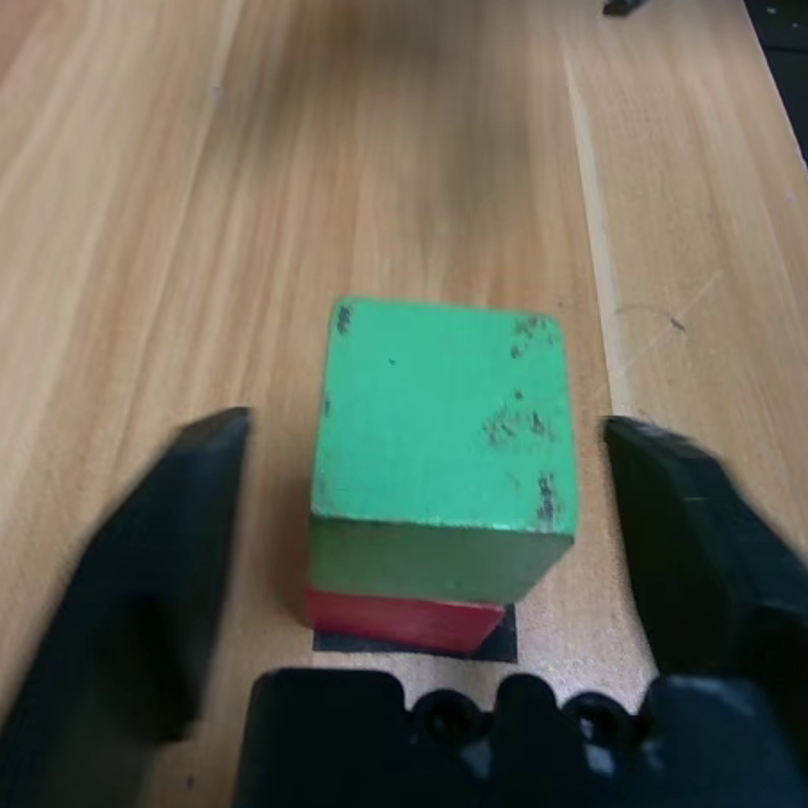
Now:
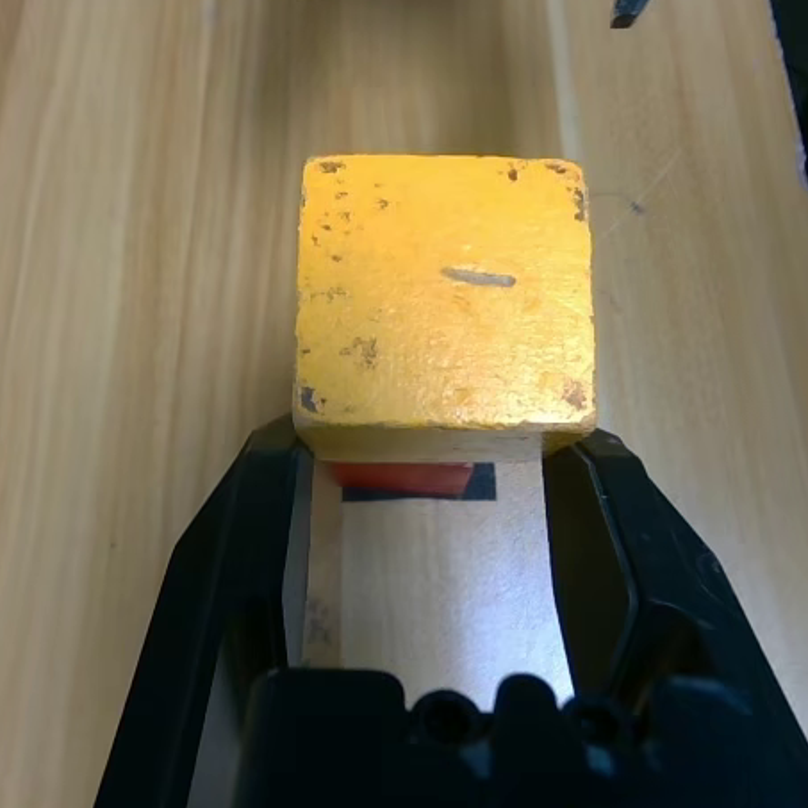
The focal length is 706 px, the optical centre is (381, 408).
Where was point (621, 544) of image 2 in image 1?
on the gripper
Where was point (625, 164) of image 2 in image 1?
[661, 279]
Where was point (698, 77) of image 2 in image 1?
[733, 202]
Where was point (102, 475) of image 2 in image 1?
out of view
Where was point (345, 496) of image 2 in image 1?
[316, 643]
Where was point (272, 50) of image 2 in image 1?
[277, 130]
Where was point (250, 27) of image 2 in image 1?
[257, 107]
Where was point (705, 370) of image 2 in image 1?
[769, 513]
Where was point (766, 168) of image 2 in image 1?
out of view
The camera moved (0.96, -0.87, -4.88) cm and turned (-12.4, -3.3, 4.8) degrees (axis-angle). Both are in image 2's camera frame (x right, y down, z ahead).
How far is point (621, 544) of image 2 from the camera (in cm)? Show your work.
Same point in image 1: it moves with the camera, so can't triangulate
Depth by eye ~ 8.6 cm
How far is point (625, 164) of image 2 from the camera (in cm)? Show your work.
Same point in image 1: (661, 279)
Lens distortion: small
Without the rotation = (661, 279) rotated by (12.4, 3.3, -4.8) degrees = (712, 78)
Disparity in x = 712 - 625 = 87 px
Pixels from centre = 712 - 381 = 331 px
Depth = (focal length * move right - pixels from centre * move ahead) / disparity = (706 * 0.96 - 331 * (-4.88)) / 87 = (677.76 - (-1615.28)) / 87 = 2293.04 / 87 = 26.4 cm
